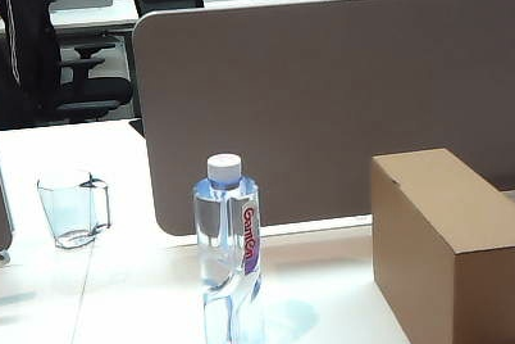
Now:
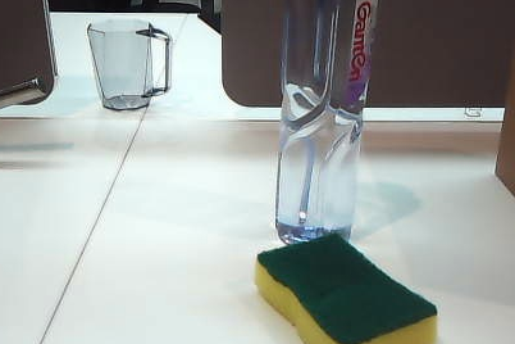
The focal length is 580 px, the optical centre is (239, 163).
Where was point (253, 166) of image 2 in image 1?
[188, 293]
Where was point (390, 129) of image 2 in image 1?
[296, 241]
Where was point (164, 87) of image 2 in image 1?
[107, 224]
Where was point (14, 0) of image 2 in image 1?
out of view
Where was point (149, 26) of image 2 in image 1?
[89, 177]
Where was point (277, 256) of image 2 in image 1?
out of view
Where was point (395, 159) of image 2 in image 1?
[299, 274]
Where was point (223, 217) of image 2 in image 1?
out of view
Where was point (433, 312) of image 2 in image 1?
out of view
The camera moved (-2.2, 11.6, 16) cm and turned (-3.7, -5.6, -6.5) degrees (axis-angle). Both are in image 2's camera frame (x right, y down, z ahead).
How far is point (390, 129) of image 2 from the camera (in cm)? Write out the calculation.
Match in image 1: (296, 241)
Lens distortion: small
Without the rotation = (296, 241) rotated by (3.7, 5.6, 6.5) degrees = (346, 213)
Disparity in y = 213 - 129 = 84 px
Pixels from centre = 213 - 163 = 50 px
Depth = (focal length · move down - pixels from centre · move ahead) / disparity = (580 · 11.6 - 50 · 16) / 84 = (6728 - 800) / 84 = 5928 / 84 = 70.6 cm
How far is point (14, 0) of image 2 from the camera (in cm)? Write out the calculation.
Match in image 1: out of view, so can't triangulate
Estimated depth ≈ 65.1 cm
